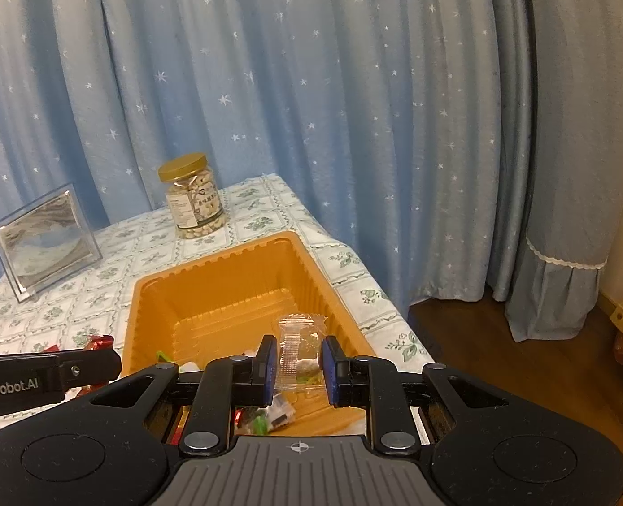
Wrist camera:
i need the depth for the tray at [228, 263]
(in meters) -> Approximately 0.407 m
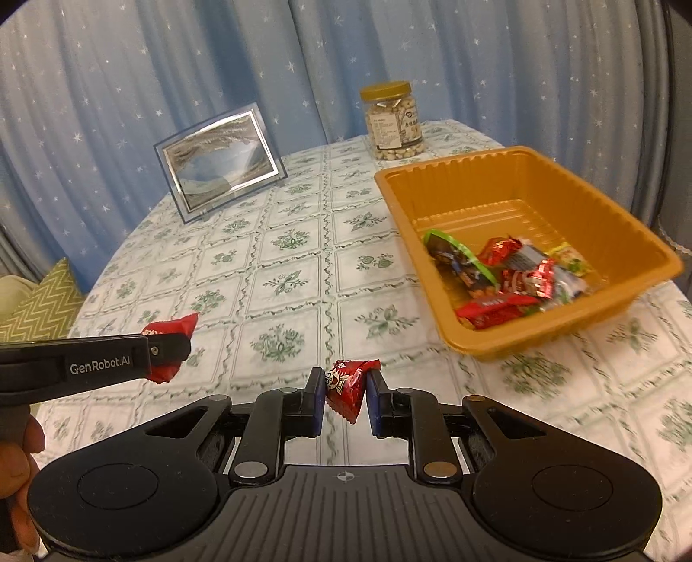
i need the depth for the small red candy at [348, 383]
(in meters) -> Approximately 0.133 m
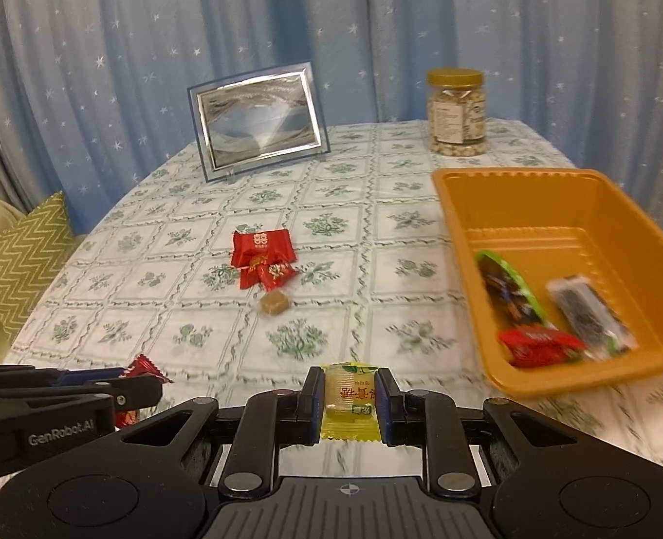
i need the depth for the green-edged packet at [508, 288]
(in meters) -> Approximately 0.265 m
